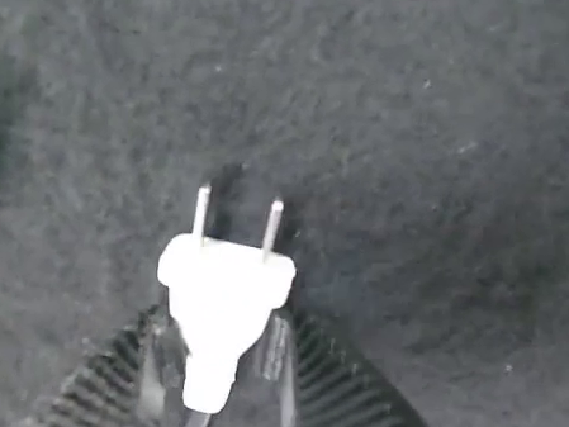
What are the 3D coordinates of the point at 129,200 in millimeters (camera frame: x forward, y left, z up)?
(107, 29, 2)

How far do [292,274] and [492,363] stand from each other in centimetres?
4.8

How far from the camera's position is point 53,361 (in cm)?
12.4

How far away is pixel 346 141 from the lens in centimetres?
10.2

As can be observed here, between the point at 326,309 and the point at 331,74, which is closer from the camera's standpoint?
the point at 331,74

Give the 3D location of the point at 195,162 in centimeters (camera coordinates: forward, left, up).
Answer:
(10.4, 1.6, 0.9)

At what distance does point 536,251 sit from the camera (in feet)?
0.367

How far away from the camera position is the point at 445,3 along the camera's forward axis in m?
0.093

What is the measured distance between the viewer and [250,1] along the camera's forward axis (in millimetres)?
92

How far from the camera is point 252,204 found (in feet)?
0.352

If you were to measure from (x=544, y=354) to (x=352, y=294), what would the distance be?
0.140 ft

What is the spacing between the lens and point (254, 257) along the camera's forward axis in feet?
0.354

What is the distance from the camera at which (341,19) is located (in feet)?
0.307

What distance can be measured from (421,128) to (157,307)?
0.201 feet

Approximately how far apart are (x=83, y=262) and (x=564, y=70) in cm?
9.3

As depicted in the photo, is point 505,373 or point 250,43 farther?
point 505,373
